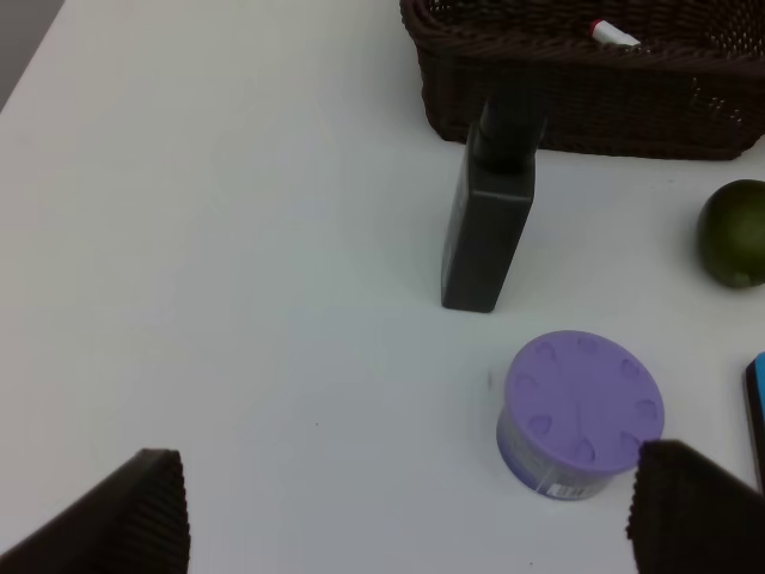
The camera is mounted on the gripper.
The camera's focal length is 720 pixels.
Would it be wrong to say the purple-lidded tub at pixel (582, 401) is in the right half of the picture?
=> no
For a grab at the centre of this view, which way would the grab be too far relative to the purple-lidded tub at pixel (582, 401), right or left?
=> left
